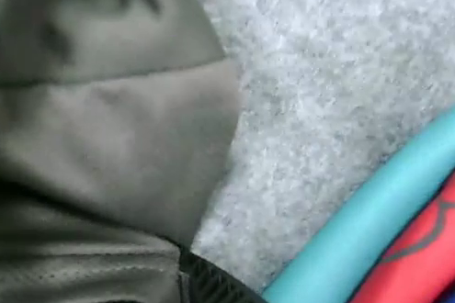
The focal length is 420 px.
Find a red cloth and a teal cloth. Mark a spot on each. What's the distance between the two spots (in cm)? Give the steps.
Red cloth: at (454, 236), depth ≈ 10.3 cm
Teal cloth: at (313, 288), depth ≈ 11.7 cm
Gap in the image plane ≈ 3.4 cm
Depth gap = 11.7 − 10.3 = 1.4 cm
Total distance = √(gap in the image plane² + depth gap²) = √(3.4² + 1.4²) = 3.7 cm
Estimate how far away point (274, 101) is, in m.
0.116
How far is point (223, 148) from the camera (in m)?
0.114
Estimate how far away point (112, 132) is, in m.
0.103
